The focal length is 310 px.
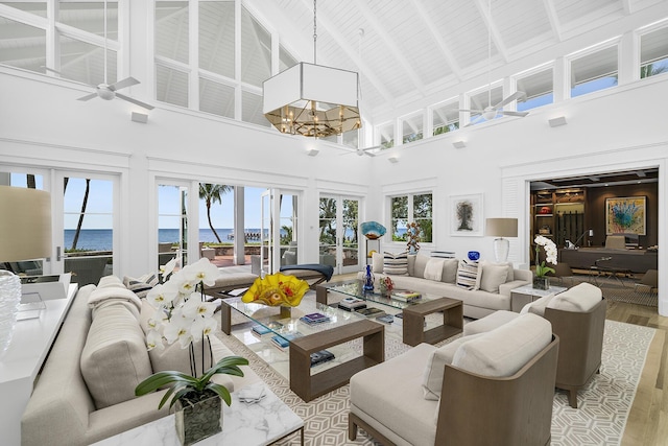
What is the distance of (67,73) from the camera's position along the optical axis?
4777 mm

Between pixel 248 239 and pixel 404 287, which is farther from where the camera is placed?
pixel 248 239

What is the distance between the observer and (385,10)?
610 cm

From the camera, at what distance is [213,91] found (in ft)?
20.5

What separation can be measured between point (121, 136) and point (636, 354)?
7350 millimetres

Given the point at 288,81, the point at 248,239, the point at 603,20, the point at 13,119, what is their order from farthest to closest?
the point at 248,239, the point at 603,20, the point at 13,119, the point at 288,81

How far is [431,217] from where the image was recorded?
7.55m

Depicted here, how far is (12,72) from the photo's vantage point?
421cm

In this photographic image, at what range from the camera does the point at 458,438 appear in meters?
1.29

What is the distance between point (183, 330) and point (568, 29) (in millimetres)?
7303

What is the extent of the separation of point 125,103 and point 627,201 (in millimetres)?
11834

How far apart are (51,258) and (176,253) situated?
1.69 meters

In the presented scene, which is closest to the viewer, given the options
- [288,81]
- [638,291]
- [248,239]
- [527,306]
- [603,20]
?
[527,306]

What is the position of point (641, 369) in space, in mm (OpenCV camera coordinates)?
(2800, 1331, 2779)

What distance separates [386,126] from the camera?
28.1ft

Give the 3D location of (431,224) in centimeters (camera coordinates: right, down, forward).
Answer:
(241, 3, 753)

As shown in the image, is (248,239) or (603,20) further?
(248,239)

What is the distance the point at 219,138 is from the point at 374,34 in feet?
13.3

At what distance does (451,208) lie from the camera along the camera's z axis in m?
6.96

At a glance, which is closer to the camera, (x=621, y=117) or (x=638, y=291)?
(x=621, y=117)

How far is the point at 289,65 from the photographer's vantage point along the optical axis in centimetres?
742

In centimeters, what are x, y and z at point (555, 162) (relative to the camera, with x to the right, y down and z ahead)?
(395, -108, 544)

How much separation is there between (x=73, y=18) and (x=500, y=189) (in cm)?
800
